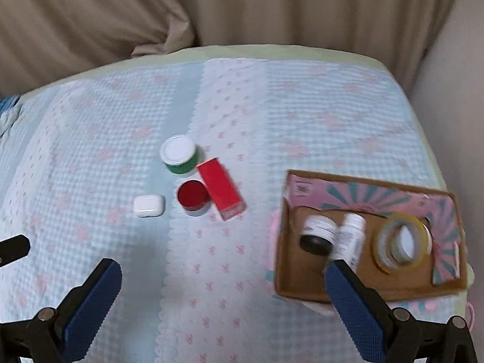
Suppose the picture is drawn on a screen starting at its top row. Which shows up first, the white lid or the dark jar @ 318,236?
The white lid
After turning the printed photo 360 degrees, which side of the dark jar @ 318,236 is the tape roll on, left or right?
Right
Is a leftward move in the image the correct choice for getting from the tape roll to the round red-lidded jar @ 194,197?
Yes
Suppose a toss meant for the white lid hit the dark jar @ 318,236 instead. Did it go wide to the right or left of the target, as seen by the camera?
Right
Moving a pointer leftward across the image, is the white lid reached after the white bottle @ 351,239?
Yes
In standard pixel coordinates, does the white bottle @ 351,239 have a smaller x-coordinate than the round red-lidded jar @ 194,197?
No
